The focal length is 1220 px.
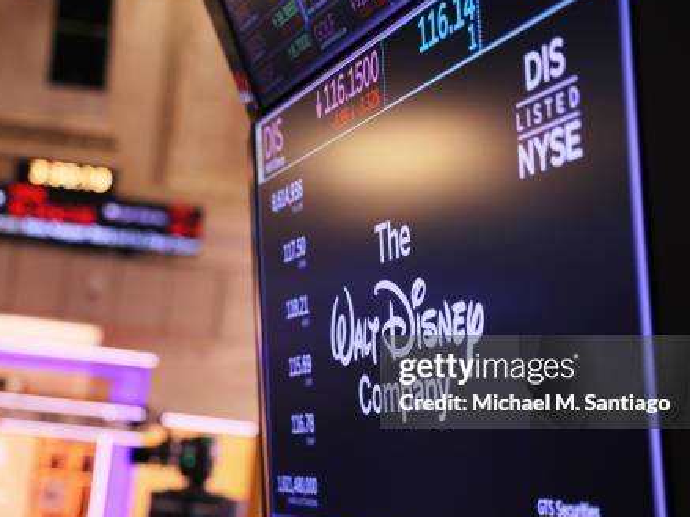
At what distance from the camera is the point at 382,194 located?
1.71 meters

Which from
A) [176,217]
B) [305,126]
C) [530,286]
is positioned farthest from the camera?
[176,217]

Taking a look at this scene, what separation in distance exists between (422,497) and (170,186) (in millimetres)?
7315

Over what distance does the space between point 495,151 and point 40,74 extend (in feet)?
24.3

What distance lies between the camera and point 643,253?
1.14m

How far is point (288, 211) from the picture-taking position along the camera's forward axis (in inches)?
80.4

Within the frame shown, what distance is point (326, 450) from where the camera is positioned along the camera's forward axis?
6.18 ft

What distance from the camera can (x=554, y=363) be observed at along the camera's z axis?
1.29m

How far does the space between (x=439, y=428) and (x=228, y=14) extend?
3.38 ft

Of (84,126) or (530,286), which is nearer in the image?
(530,286)

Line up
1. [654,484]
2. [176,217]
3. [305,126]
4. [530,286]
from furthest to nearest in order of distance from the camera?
[176,217] > [305,126] > [530,286] > [654,484]

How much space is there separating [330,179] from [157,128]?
715 cm

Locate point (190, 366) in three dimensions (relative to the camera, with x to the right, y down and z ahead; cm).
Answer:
(-111, 78, 873)

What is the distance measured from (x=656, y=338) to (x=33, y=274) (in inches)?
290

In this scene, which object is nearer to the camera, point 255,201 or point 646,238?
point 646,238

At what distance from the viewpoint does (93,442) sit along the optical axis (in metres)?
8.62

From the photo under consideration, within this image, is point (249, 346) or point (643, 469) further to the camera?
point (249, 346)

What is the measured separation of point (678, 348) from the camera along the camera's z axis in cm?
115

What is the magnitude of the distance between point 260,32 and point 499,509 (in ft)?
3.54

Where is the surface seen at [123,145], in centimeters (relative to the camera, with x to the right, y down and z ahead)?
(-159, -81, 873)

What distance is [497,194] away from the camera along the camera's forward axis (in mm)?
1417

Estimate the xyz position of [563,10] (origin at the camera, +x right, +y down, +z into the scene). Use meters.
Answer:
(0.23, -0.26, 1.29)

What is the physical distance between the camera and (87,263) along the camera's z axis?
822 centimetres
